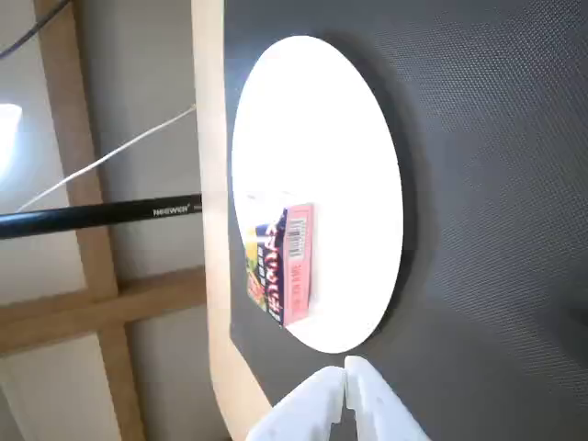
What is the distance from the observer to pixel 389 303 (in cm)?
15.4

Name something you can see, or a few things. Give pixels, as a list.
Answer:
- dish (341,166)
- packet (284,265)
- black tripod leg (91,217)

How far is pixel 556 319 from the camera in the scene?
100 millimetres

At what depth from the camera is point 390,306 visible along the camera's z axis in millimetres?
158

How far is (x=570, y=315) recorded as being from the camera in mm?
96
